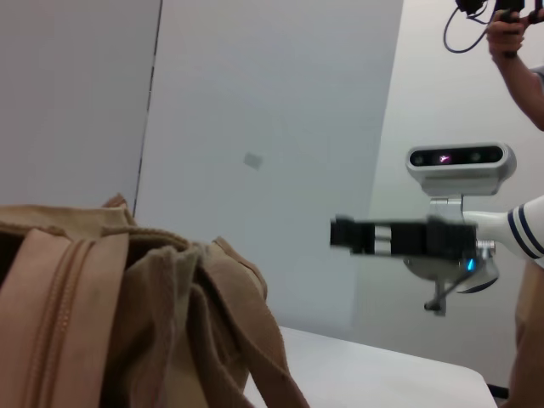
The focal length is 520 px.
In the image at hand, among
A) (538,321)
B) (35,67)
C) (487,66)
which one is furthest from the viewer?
(487,66)

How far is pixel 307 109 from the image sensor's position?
0.883 m

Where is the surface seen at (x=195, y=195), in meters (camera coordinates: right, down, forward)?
(-0.127, -0.018, 0.923)

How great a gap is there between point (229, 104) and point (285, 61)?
118 mm

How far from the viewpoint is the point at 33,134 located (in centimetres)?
60.4

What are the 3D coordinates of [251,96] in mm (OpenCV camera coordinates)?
(-26, -190, 894)

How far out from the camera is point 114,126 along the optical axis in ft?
2.673

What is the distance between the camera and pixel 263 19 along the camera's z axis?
0.879 meters

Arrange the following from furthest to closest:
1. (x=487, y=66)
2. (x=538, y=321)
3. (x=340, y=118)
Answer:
(x=487, y=66)
(x=538, y=321)
(x=340, y=118)

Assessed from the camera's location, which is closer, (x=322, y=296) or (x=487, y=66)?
(x=322, y=296)

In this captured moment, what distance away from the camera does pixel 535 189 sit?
181.9 cm

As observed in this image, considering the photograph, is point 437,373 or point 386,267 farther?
point 386,267

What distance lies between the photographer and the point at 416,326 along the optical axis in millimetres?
1962

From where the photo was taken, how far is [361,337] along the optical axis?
200.3 cm

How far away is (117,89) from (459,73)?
4.588ft

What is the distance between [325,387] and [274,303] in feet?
0.851

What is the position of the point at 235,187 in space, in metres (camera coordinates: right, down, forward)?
(-0.054, -0.033, 0.913)

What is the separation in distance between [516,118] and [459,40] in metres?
0.337

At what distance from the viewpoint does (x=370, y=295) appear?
1979 mm

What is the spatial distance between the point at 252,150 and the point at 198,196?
0.418 ft

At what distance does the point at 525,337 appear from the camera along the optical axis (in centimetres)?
131.5

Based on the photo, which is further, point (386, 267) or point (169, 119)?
point (386, 267)

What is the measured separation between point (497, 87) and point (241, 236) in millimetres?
1321
